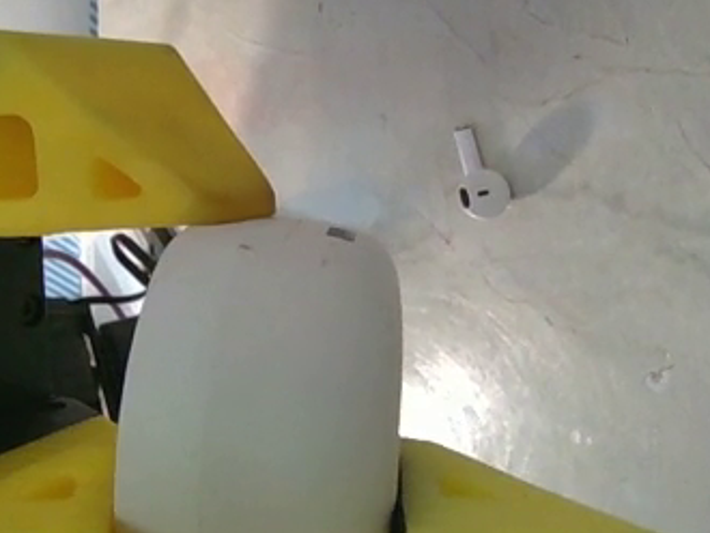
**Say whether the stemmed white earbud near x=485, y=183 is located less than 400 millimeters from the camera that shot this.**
yes

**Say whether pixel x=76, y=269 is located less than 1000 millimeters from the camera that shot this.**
yes

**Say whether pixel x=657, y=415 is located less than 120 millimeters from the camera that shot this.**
no

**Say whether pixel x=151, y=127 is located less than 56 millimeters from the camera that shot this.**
no

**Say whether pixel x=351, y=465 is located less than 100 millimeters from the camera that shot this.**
yes

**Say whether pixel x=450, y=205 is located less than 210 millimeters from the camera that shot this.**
no

